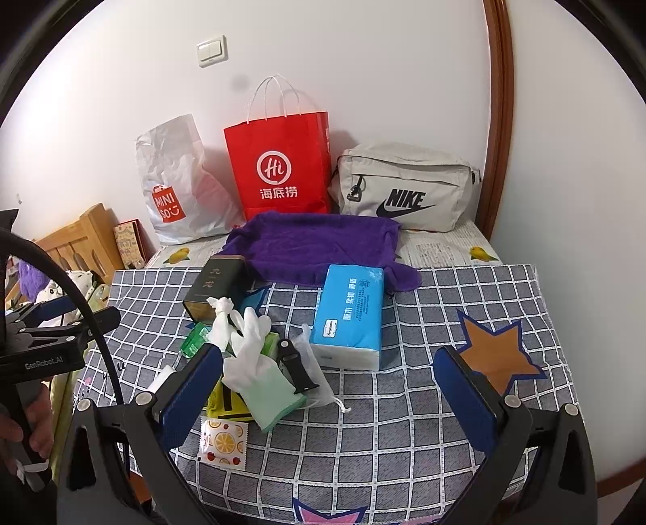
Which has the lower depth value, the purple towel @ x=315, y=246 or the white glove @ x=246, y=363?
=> the white glove
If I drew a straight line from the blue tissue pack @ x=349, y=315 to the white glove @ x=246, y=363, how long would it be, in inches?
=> 6 inches
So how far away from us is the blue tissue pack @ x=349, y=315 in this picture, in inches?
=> 12 inches
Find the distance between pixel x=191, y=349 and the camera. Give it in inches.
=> 13 inches
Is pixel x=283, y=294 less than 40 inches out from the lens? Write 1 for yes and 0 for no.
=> 1
